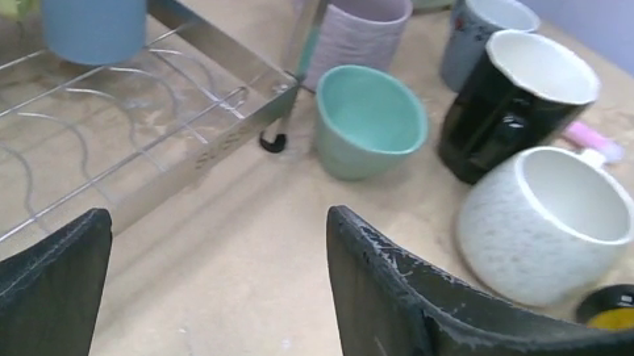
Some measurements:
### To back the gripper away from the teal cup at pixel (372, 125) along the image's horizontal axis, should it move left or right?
left

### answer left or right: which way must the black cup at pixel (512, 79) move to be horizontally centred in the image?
left

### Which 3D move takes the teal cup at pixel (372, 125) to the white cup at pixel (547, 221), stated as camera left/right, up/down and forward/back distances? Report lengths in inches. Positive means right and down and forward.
2.9, 2.3, -4.9

